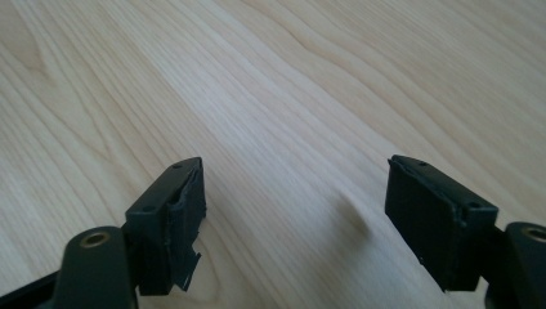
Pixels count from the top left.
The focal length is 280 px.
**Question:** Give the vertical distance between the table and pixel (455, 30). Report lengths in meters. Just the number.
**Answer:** 0.000

